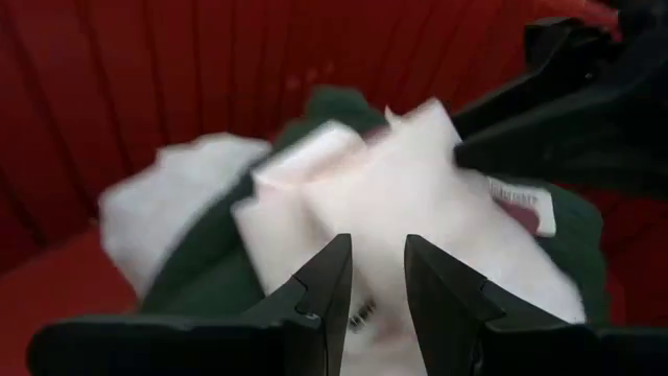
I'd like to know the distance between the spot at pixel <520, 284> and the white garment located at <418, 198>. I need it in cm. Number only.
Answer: 5.6
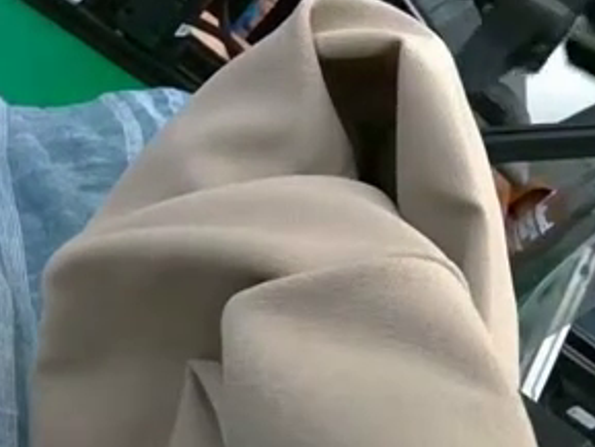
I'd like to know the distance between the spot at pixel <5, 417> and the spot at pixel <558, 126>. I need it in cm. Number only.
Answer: 38.4
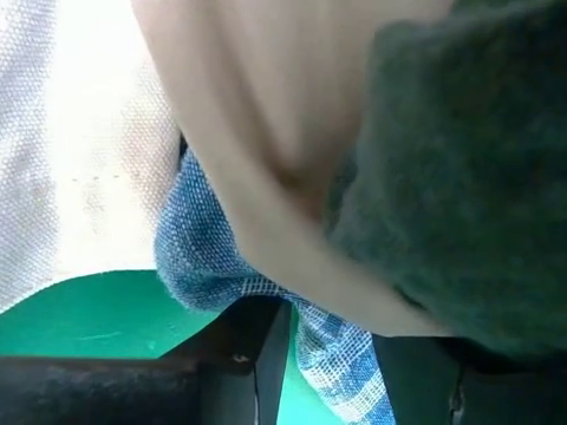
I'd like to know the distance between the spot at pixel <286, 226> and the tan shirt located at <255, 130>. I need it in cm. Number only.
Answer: 2.5
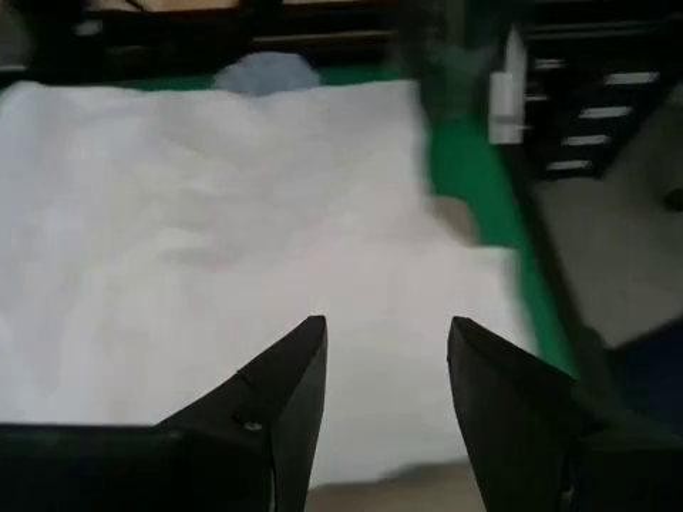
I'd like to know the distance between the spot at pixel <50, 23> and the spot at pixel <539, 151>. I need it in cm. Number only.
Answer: 50.5
